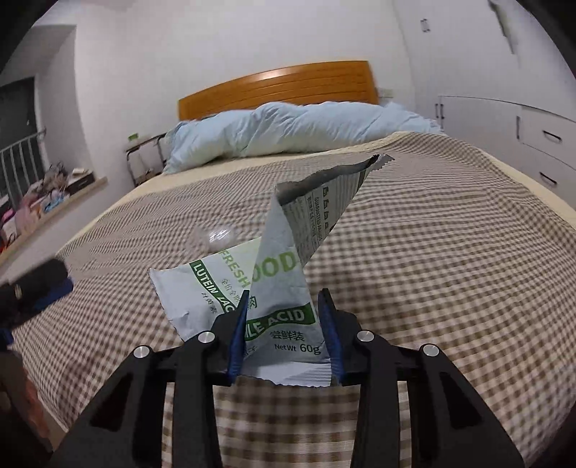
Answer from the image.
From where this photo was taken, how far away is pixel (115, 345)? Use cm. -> 16.4 centimeters
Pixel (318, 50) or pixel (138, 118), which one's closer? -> pixel (318, 50)
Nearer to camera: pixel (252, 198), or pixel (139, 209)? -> pixel (252, 198)
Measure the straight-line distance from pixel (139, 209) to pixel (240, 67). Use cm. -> 168.0 centimeters
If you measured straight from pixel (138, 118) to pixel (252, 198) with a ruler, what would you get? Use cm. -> 229.7 centimeters
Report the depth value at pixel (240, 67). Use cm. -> 151.9 centimeters
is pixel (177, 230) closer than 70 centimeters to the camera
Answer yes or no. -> yes
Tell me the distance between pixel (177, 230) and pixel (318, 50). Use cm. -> 197.0 centimeters
